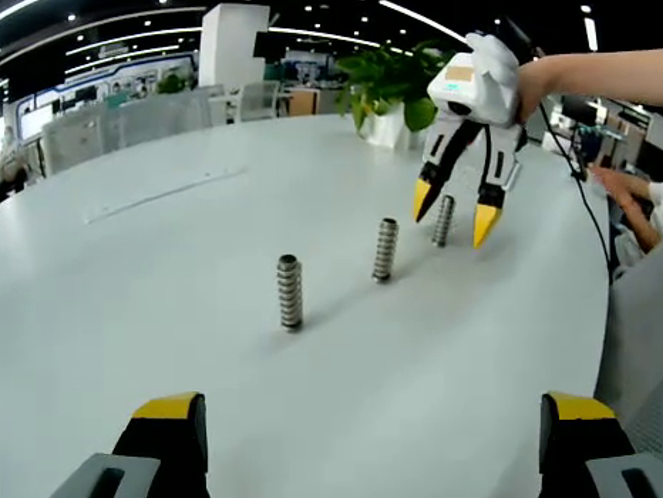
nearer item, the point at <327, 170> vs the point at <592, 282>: the point at <592, 282>
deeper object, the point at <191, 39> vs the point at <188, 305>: the point at <191, 39>
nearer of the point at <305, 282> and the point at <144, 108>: the point at <305, 282>
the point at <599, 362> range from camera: 0.17 meters
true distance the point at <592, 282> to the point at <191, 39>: 7.04 meters
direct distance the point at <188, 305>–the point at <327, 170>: 0.39 meters
